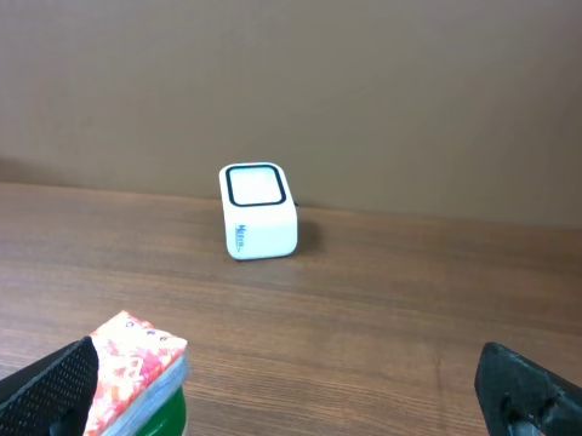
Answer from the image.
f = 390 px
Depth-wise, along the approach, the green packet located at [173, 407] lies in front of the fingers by 6.7 centimeters.
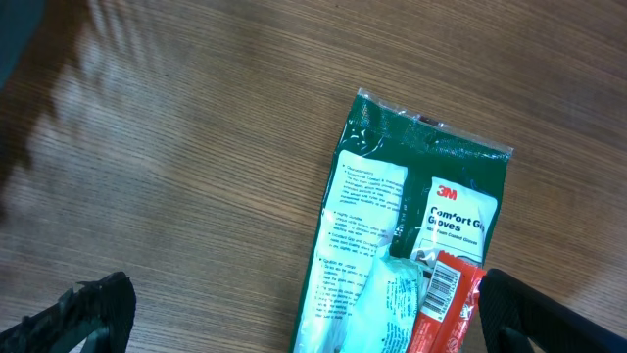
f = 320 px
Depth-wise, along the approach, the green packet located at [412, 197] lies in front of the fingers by 12.8 centimeters.
